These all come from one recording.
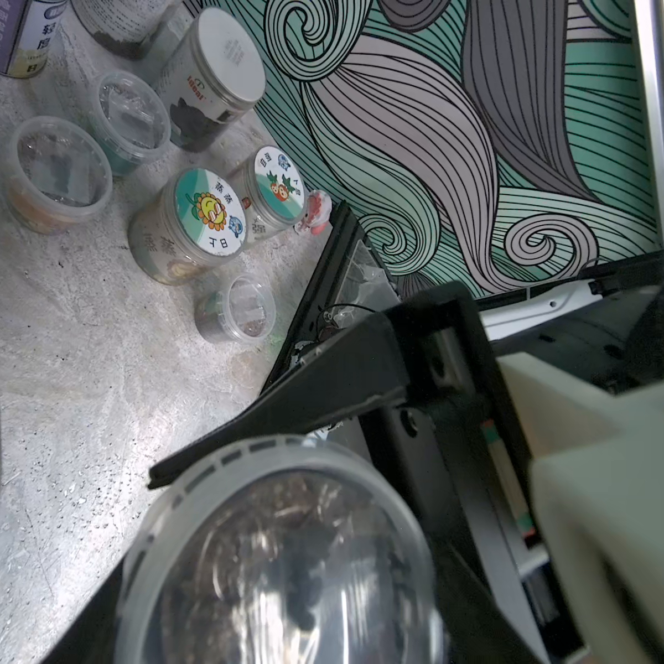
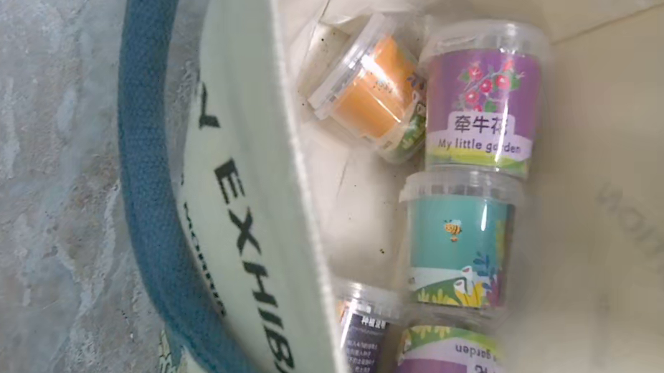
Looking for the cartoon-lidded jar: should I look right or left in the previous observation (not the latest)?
Left.
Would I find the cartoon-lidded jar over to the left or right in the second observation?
Right.
